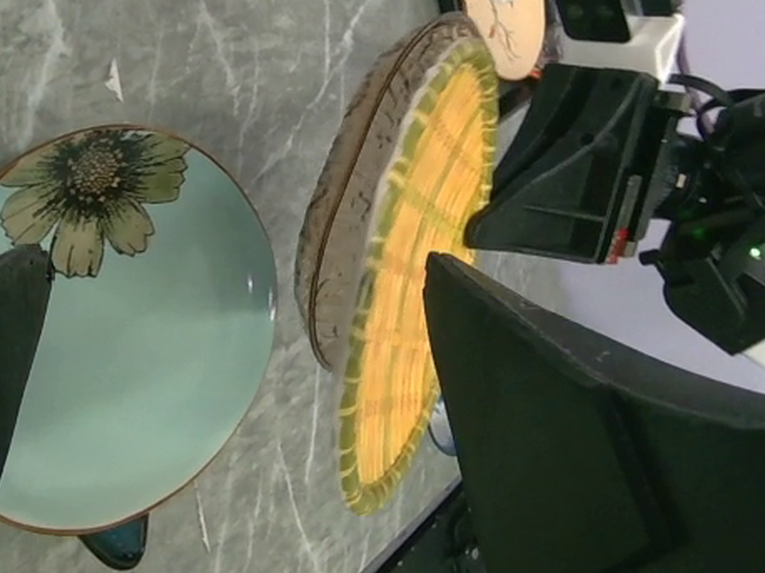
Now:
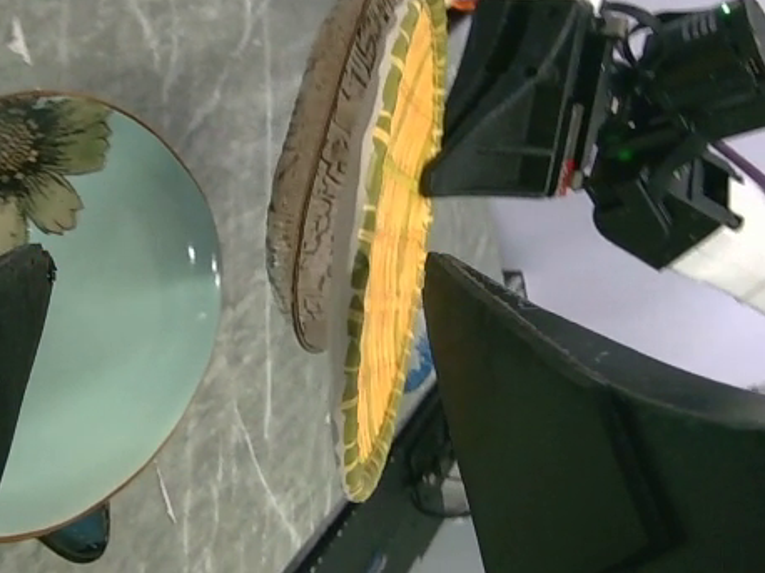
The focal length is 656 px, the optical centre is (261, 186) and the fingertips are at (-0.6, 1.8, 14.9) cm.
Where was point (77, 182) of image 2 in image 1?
[152, 210]
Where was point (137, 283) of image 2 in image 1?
[196, 310]
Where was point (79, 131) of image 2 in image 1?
[159, 163]
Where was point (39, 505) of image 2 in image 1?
[81, 505]
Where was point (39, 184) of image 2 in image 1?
[118, 208]
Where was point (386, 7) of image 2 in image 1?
[423, 67]
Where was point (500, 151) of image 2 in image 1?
[550, 212]
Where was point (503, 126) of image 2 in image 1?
[555, 188]
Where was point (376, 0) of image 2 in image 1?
[410, 60]
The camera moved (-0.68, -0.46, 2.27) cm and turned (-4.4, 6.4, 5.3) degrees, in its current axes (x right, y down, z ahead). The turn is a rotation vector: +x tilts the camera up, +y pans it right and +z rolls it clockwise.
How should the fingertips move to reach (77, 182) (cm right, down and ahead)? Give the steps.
Same point in image 1: (152, 210)
Lens distortion: small
With the camera's turn undone = (152, 210) rotated by (4.4, -6.4, -5.3) degrees = (76, 173)
Disparity in y = 173 - 182 = -9 px, too small to triangulate
Depth by eye ≈ 31.6 cm
Right of the camera = (x - centre x) × depth / focal length = (77 - 261) × 31.6 / 656 = -8.9 cm
Down from the camera = (y - centre y) × depth / focal length = (182 - 186) × 31.6 / 656 = -0.2 cm
From the fingertips = (right, down, depth) - fingertips = (-8.9, -0.2, 31.6) - (-0.6, 1.8, 14.9) = (-8.3, -2.0, 16.7) cm
Between the fingers? no
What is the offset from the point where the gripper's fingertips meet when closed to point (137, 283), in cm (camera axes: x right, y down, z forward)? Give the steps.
Same point in image 1: (196, 310)
Lens distortion: small
With the camera's turn undone = (196, 310) rotated by (4.4, -6.4, -5.3) degrees = (132, 269)
Disparity in y = 269 - 283 = -14 px
Pixels from centre = 269 - 186 = 83 px
Depth = (focal length × move down - pixels from centre × move ahead) / disparity = (656 × (-0.46) - 83 × 2.27) / (-14) = (-301.76 - 188.41) / (-14) = -490.17 / (-14) = 35.0 cm
Right of the camera = (x - centre x) × depth / focal length = (137 - 261) × 35.0 / 656 = -6.6 cm
Down from the camera = (y - centre y) × depth / focal length = (283 - 186) × 35.0 / 656 = 5.2 cm
From the fingertips = (right, down, depth) - fingertips = (-6.6, 5.2, 35.0) - (-0.6, 1.8, 14.9) = (-6.0, 3.4, 20.1) cm
Between the fingers? no
